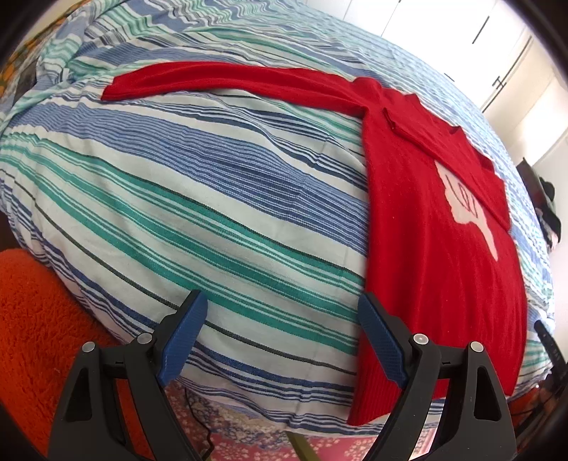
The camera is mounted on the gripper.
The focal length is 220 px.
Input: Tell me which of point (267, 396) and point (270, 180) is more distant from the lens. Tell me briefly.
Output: Probably point (270, 180).
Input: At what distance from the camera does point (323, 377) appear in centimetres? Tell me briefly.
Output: Somewhere near 10.8 cm.
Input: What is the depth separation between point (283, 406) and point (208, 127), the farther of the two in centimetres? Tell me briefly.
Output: Looks like 5.4 cm.
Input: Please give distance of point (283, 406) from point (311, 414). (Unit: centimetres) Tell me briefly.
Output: Just about 2.1 cm.
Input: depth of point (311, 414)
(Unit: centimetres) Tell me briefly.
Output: Roughly 10.6 cm from the viewpoint.
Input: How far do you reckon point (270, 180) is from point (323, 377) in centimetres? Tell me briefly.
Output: About 13.0 cm apart.
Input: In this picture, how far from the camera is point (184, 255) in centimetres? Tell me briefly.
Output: Approximately 11.3 cm.
